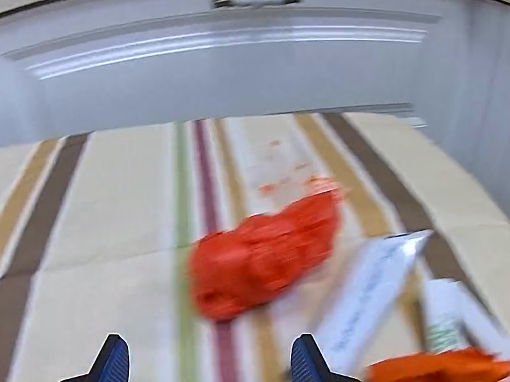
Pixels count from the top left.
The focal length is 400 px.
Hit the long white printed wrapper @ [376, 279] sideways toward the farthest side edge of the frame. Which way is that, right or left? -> left
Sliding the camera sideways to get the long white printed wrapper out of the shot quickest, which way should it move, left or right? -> left
